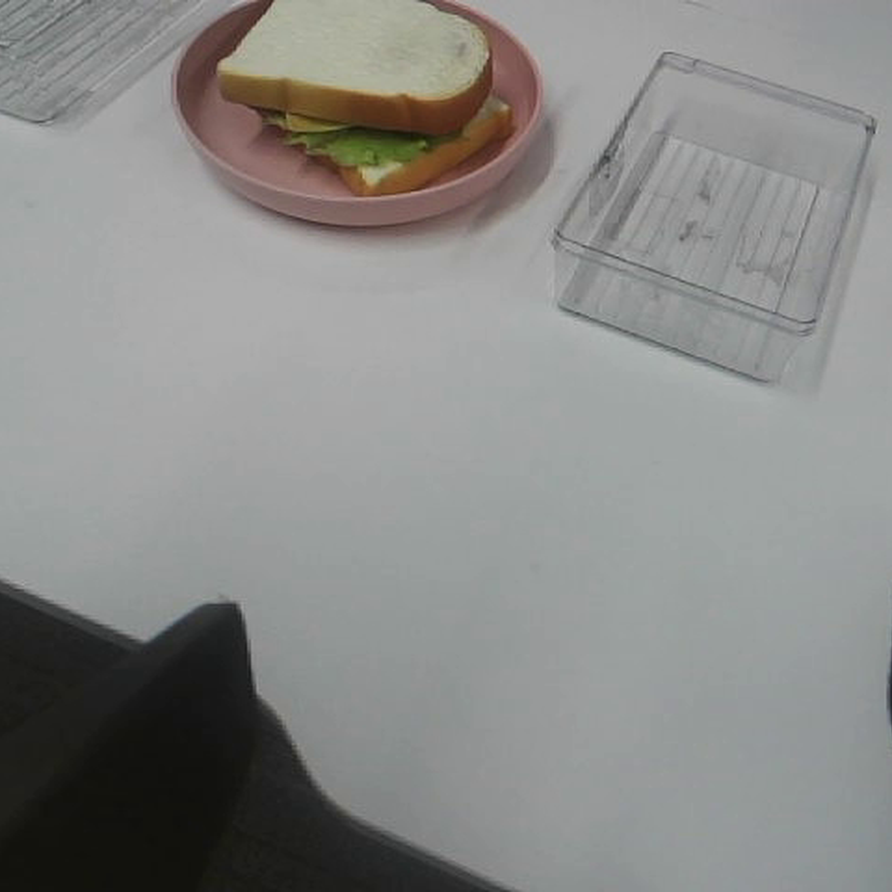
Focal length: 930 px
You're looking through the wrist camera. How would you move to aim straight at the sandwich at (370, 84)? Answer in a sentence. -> To face the sandwich at (370, 84) head-on, the hand should translate 90 mm to the left and 59 mm up.
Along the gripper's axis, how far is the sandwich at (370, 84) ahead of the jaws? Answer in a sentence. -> Only counting the approach direction, the sandwich at (370, 84) is forward of the fingertip plane by 415 mm.
